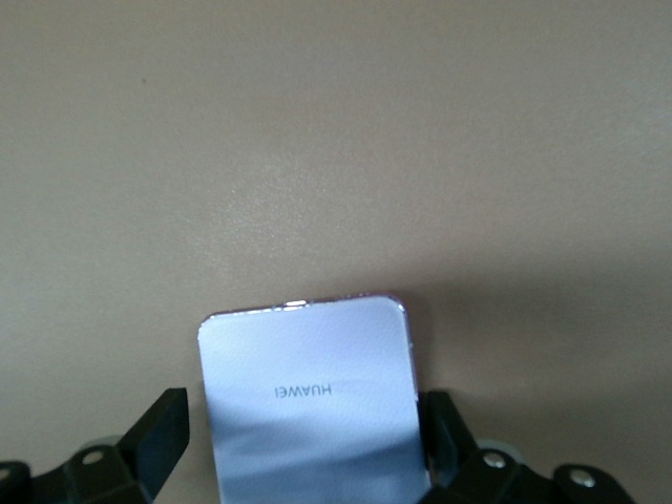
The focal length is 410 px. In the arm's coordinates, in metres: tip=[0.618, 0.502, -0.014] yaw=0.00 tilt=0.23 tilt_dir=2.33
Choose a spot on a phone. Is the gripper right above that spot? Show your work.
Phone: at (311, 393)
Where the gripper would land: (311, 401)
Offset right in the picture ≈ 0.005 m
Offset up in the picture ≈ 0.010 m
Picture right, in the arm's axes = (cos(yaw), sin(yaw)) = (cos(0.00), sin(0.00)) = (1.000, 0.000)
Picture up, in the arm's axes = (-sin(yaw), cos(yaw)) = (0.000, 1.000)
Move = offset right × picture right + offset up × picture up = 0.005 × (1.000, 0.000) + 0.010 × (0.000, 1.000) = (0.005, 0.010) m
New position = tip + move = (0.618, 0.502) + (0.005, 0.010) = (0.623, 0.512) m
Length of the move = √(0.005² + 0.010²) = 0.011 m
Lined up (within 0.02 m)? 0.011 < 0.02, so yes
